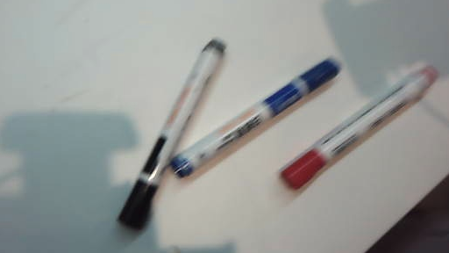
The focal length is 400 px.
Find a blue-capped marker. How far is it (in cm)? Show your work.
Location: (203, 150)
Edges: (174, 171), (336, 62)
Size in pixels = sqrt((336 - 174)**2 + (171 - 62)**2) = 195 px
Real size ~ 14.4 cm
Distance from the camera = focal length * real size / size in pixels = 400 * 14.4 / 195 = 29.5 cm
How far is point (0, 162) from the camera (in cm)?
26.8
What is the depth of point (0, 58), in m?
0.277
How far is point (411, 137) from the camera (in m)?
0.307
